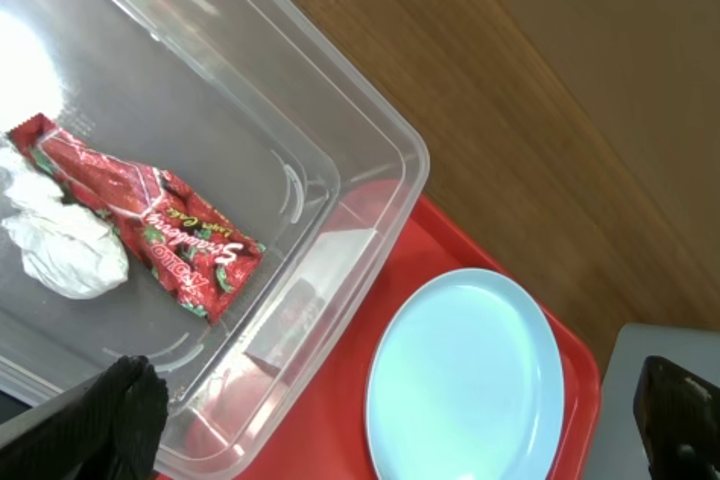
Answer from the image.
Is 100 mm more than the distance from the fingertips to the red wrapper located at [202, 257]? Answer yes or no.
No.
Give the end-effector-frame move to the plate located at [465, 391], all three parts. Reply in plain English.
From the current fingertip position, the plate located at [465, 391] is reached by moving 50 mm to the right, 216 mm down and 203 mm forward.
Suppose you drive the end effector forward by 50 mm. Would you still come up short of the white tissue located at [73, 254]? Answer yes or no.
Yes.
Side of the white tissue located at [73, 254] with respect to the end effector: left or right? Reply in plain English.
In the photo, the white tissue located at [73, 254] is found to the left of the gripper.
